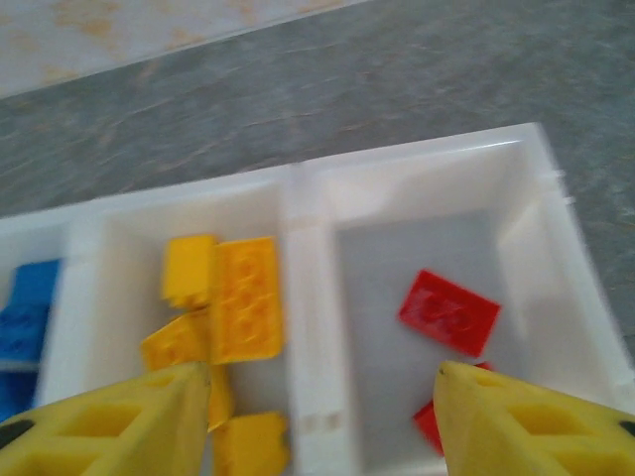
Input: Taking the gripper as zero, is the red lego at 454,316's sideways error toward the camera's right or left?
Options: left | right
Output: right
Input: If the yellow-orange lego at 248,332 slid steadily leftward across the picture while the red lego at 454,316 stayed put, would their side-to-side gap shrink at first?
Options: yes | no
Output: no
